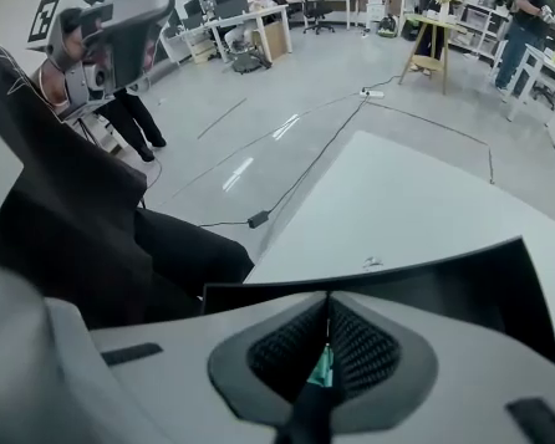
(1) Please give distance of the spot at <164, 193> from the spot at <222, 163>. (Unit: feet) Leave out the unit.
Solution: 1.9
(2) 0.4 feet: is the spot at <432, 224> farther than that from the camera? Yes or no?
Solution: yes
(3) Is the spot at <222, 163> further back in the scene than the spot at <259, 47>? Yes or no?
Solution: no
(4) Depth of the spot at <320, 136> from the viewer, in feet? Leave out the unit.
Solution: 4.4
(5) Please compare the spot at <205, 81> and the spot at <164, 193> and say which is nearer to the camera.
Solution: spot at <164, 193>
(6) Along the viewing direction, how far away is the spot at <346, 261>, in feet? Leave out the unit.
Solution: 0.5
